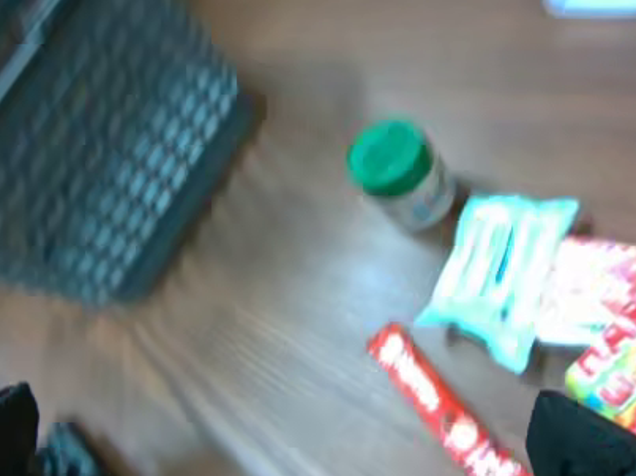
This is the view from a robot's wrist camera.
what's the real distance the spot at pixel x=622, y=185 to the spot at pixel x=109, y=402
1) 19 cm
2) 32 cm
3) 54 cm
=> 3)
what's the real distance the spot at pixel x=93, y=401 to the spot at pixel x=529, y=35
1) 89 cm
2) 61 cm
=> 2)
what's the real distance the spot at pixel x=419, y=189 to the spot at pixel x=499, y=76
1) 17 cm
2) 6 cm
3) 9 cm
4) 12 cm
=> 1)
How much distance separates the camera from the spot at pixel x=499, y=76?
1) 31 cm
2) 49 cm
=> 2)
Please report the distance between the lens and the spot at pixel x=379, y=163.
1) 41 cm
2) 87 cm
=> 1)
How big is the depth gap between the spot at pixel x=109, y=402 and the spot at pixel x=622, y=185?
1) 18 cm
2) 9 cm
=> 1)
